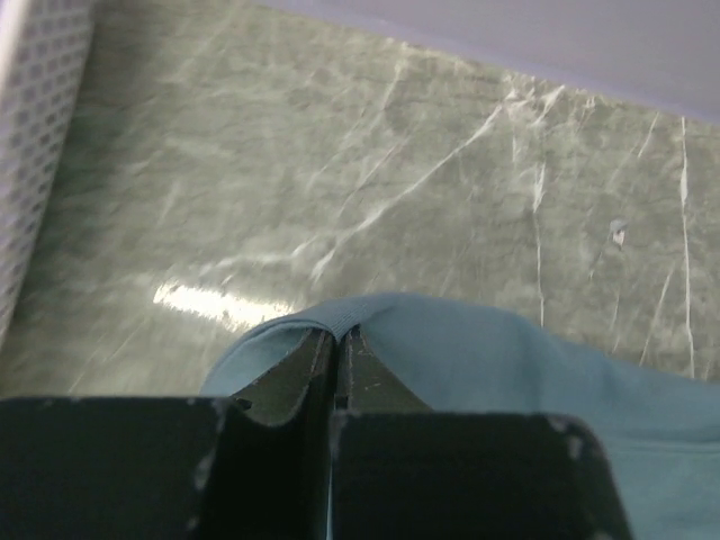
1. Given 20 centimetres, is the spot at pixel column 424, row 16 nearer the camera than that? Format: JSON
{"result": false}
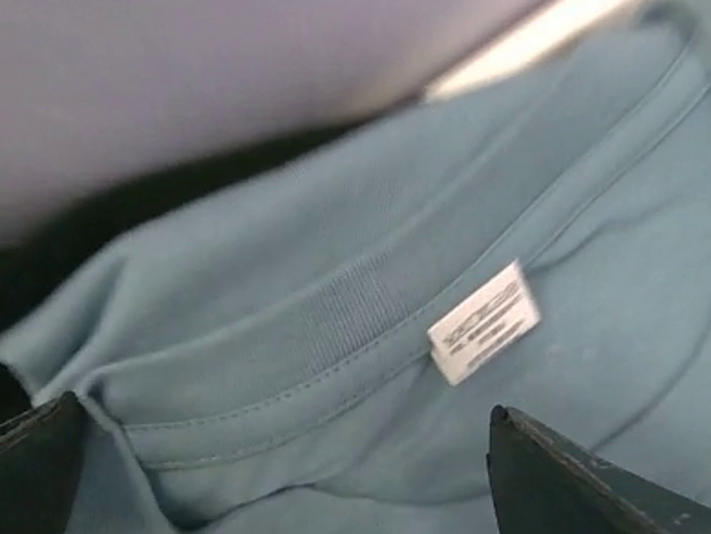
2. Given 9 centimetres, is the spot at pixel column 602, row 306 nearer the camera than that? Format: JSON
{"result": false}
